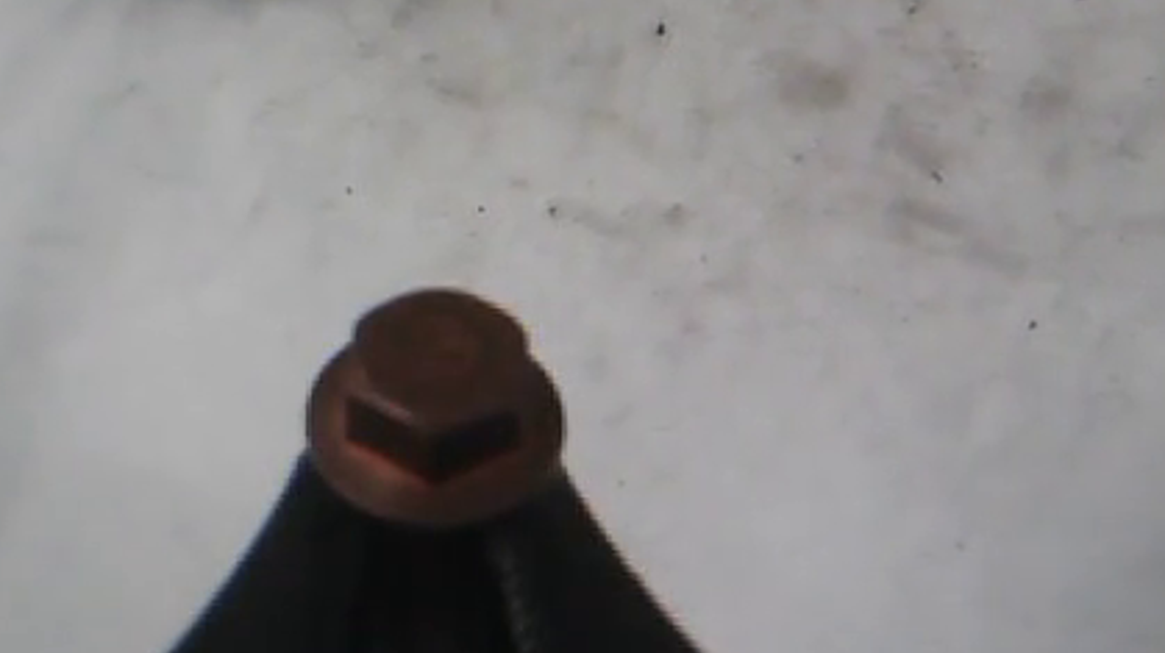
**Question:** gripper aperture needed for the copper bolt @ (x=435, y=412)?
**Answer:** roughly 1.9 cm

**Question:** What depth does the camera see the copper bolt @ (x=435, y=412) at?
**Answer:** roughly 10.0 cm

